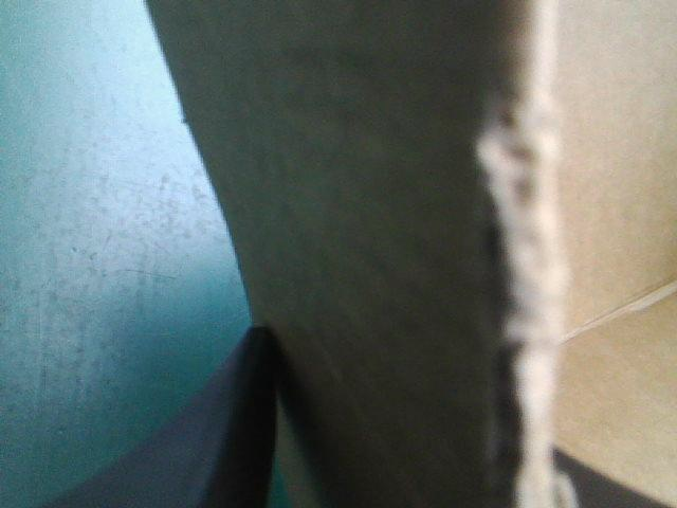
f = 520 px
excess range of the spot at pixel (146, 191) relative to the spot at pixel (262, 486): 21.3 centimeters.
distance camera to the spot at pixel (54, 162): 29.4 centimeters.
dist the spot at pixel (262, 486) to the spot at pixel (151, 126): 27.0 centimeters.
the spot at pixel (190, 216) distance from viewpoint: 31.6 centimeters.
depth at the spot at pixel (144, 61): 33.6 centimeters.
